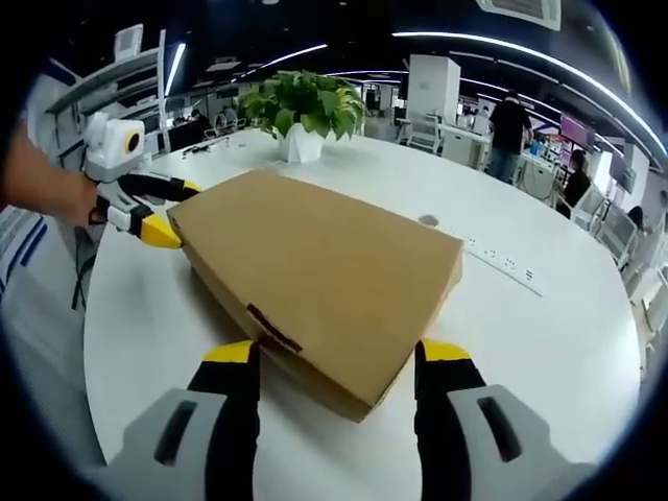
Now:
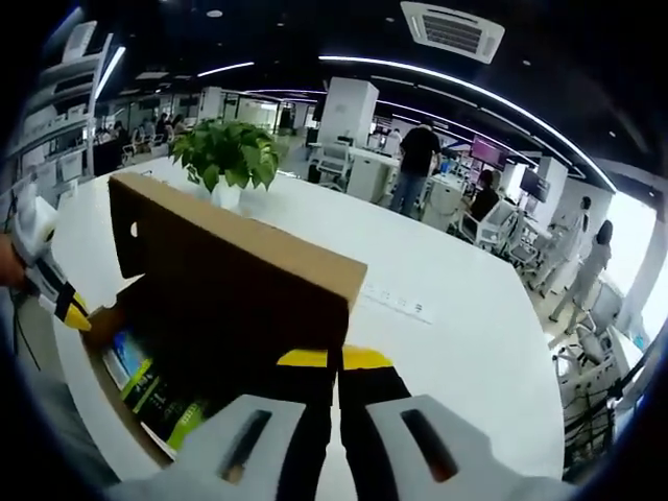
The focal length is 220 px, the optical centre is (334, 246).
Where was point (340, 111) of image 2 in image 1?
[424, 88]
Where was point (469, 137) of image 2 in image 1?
[555, 118]
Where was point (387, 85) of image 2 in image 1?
[467, 61]
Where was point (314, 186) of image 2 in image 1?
[402, 147]
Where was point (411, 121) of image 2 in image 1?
[497, 101]
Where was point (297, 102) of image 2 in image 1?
[381, 84]
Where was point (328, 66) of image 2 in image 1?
[403, 41]
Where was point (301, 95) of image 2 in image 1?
[383, 76]
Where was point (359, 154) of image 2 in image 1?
[449, 130]
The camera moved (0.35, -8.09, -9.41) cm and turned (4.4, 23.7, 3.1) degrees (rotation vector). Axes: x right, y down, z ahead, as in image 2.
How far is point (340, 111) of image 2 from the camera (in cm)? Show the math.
In image 1: (424, 88)
Lens distortion: too large to triangulate
Depth by eye ≈ 474.9 cm
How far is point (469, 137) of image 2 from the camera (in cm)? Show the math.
In image 1: (555, 118)
Lens distortion: too large to triangulate
Depth by eye ≈ 462.1 cm
